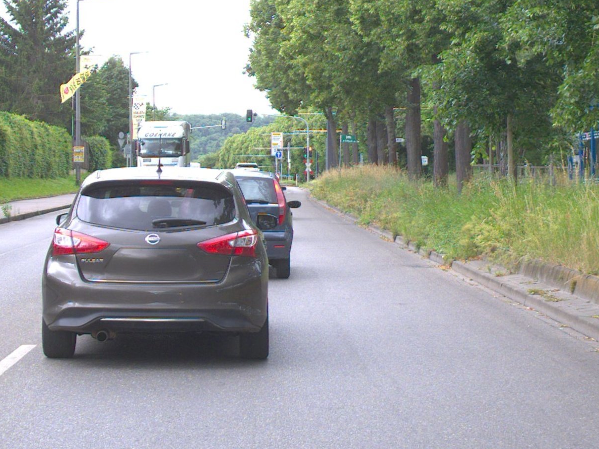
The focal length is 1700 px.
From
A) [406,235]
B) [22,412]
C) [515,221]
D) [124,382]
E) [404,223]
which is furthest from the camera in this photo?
[404,223]

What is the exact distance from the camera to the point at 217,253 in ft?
41.1

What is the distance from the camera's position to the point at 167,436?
9.80 metres

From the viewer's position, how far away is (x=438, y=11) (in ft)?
129

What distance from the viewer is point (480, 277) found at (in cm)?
2459

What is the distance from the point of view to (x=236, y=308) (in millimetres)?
12515

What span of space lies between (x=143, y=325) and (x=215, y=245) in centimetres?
79

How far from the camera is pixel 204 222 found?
12628 mm

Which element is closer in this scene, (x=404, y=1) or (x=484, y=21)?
(x=484, y=21)

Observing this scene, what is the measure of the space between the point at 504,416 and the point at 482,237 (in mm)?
15619

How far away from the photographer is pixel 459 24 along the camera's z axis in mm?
39884

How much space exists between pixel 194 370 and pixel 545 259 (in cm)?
985

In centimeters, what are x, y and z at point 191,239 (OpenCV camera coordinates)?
(-80, 11, 1263)

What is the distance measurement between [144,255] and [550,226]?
10.9 meters

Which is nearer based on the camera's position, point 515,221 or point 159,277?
point 159,277

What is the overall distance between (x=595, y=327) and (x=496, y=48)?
17413 mm

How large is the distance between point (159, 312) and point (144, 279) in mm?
285

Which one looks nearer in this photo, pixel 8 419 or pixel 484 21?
pixel 8 419

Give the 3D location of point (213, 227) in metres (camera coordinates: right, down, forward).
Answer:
(-0.64, 0.02, 12.64)

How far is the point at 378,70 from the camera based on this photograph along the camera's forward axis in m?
60.2

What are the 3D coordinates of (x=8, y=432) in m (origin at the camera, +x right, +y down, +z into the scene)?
(-1.70, 1.20, 9.89)

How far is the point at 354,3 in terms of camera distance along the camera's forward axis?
166ft

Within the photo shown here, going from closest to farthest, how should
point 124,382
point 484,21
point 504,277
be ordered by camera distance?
point 124,382, point 504,277, point 484,21
